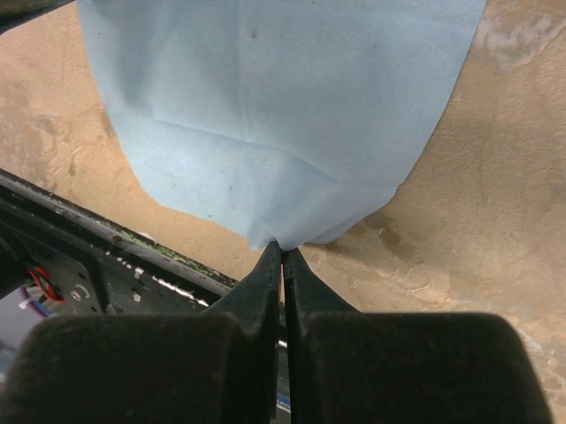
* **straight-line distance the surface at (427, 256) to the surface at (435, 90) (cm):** 6.2
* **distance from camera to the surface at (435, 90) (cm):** 10.0
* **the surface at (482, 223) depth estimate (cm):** 11.6
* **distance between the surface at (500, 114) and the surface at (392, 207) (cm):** 4.5
